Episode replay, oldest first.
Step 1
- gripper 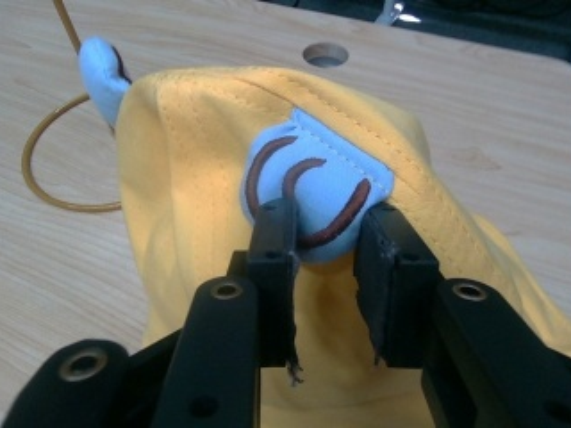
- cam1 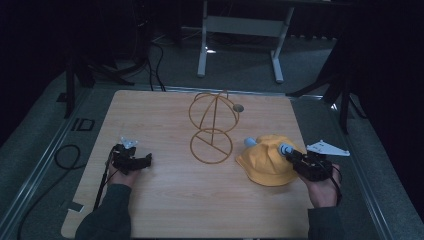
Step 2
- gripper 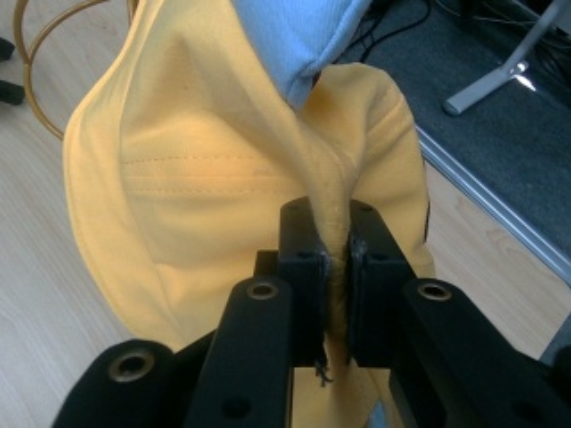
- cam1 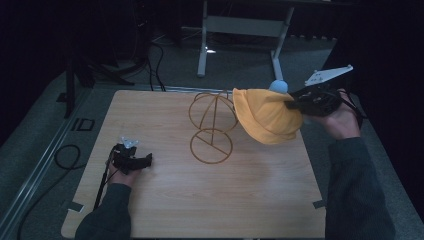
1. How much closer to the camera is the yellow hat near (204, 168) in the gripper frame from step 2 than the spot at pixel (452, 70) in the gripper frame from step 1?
10.2 inches
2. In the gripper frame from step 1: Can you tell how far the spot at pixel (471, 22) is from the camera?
63.6 inches
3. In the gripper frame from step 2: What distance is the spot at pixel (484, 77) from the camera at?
58.4 inches
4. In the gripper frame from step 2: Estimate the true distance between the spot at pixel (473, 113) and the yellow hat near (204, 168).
59.9 inches
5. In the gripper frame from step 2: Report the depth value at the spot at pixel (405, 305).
2.8 inches
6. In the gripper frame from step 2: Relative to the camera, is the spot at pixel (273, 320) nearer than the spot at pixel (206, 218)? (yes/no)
yes
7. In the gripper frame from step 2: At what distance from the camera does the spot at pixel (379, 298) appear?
3.1 inches
